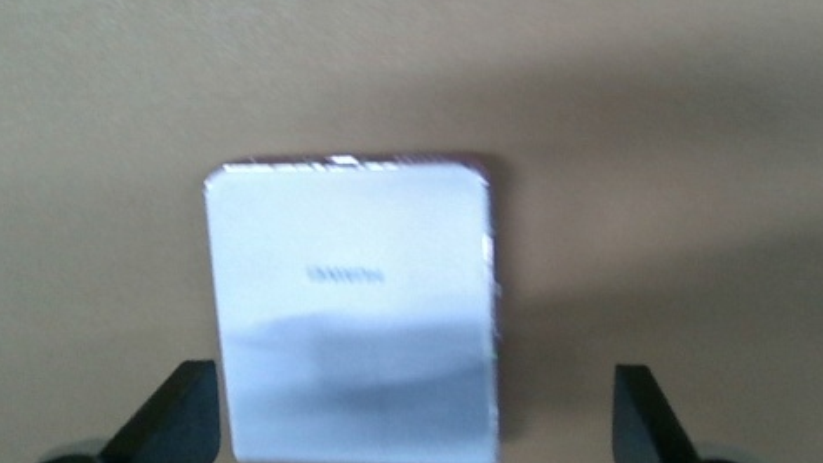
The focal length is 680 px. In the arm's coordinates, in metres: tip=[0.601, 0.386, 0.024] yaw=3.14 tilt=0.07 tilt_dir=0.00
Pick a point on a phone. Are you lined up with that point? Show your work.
Phone: at (355, 308)
Going straight down, the gripper lands at: (429, 356)
Error right in the picture ≈ -0.019 m
Error up in the picture ≈ 0.013 m
Picture right, in the arm's axes = (cos(yaw), sin(yaw)) = (cos(3.14), sin(3.14)) = (-1.000, 0.002)
Picture up, in the arm's axes = (-sin(yaw), cos(yaw)) = (-0.002, -1.000)
Move = error right · picture right + error up · picture up = -0.019 · (-1.000, 0.002) + 0.013 · (-0.002, -1.000) = (0.019, -0.013) m
New position = tip + move = (0.601, 0.386) + (0.019, -0.013) = (0.620, 0.373) m
Length of the move = √(0.019² + (-0.013)²) = 0.023 m
Lined up (within 0.02 m)? 0.023 ≥ 0.02, so no
